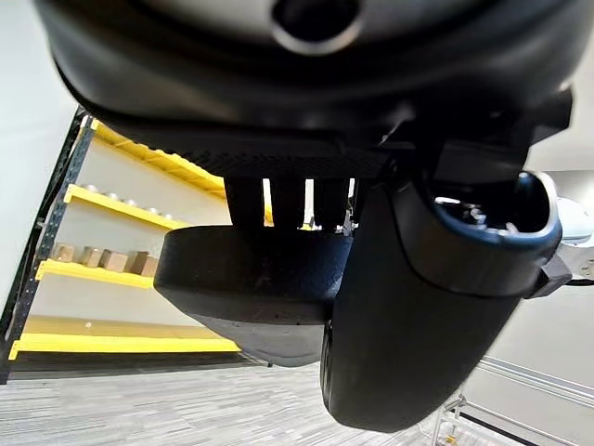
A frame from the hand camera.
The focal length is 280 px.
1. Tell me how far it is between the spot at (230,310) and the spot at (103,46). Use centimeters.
approx. 7.4 centimeters
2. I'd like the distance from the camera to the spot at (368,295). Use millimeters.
approx. 74 millimeters
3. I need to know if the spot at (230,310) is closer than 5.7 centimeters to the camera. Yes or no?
no
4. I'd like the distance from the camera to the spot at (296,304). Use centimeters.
approx. 9.1 centimeters
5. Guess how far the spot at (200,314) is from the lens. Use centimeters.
approx. 10.2 centimeters
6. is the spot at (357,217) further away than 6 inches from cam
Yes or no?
no
